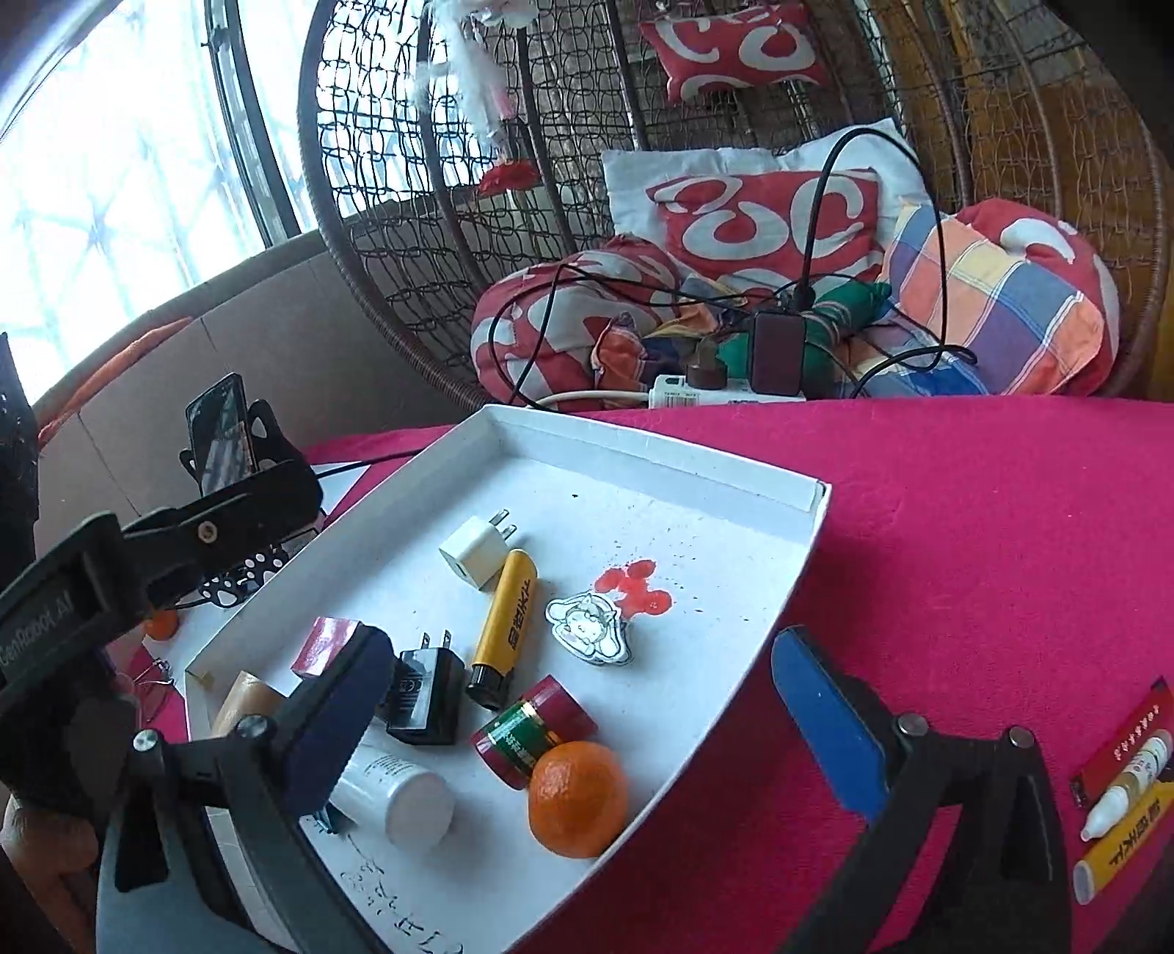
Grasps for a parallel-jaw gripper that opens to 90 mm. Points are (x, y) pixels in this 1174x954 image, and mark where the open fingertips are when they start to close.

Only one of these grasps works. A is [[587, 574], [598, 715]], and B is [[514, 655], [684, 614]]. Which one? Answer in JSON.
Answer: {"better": "A", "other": "blocked"}

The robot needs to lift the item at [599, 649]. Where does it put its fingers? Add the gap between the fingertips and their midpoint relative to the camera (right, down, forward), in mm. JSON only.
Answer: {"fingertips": [[553, 691], [625, 581]], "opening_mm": 64, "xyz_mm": [5, 62, 198]}

